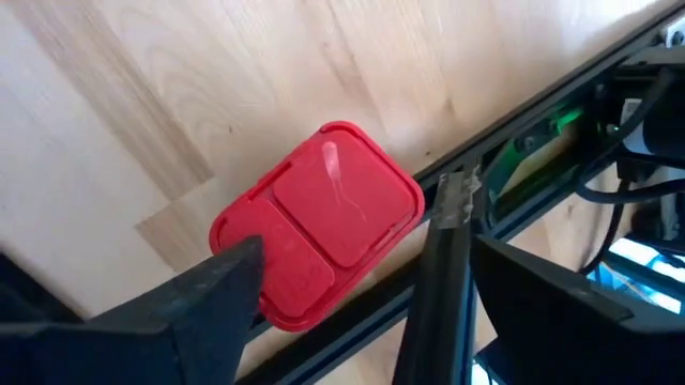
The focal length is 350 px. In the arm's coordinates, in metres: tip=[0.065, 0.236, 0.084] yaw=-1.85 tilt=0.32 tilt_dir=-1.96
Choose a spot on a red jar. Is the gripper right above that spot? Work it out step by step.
Red jar: pixel (319, 222)
Spot straight below the gripper: (366, 239)
Error right in the image ≈ -0.014 m
Error up in the image ≈ 0.004 m
Image right, in the arm's axes = (cos(yaw), sin(yaw)) = (cos(-1.85), sin(-1.85)) = (-0.276, -0.961)
Image up, in the arm's axes = (-sin(yaw), cos(yaw)) = (0.961, -0.276)
Move = error right × image right + error up × image up = -0.014 × (-0.276, -0.961) + 0.004 × (0.961, -0.276) = (0.008, 0.012) m
New position = tip + move = (0.065, 0.236) + (0.008, 0.012) = (0.073, 0.248) m
Distance to move = √(0.008² + 0.012²) = 0.014 m
Lined up (within 0.02 m)? 0.014 < 0.02, so yes
